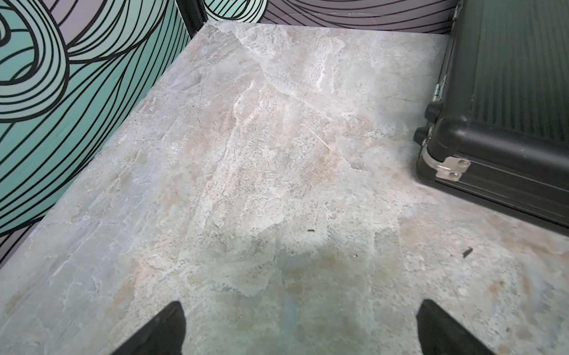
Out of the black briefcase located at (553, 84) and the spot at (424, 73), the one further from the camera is the spot at (424, 73).
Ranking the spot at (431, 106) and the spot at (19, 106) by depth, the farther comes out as the spot at (19, 106).
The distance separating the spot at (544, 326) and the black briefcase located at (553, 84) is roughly 15.3 centimeters.
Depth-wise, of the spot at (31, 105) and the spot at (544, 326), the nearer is the spot at (544, 326).
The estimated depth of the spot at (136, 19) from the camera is 33.1 centimeters.
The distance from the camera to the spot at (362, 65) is 29.4 centimeters.
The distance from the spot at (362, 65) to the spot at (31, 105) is 35.0 centimeters.
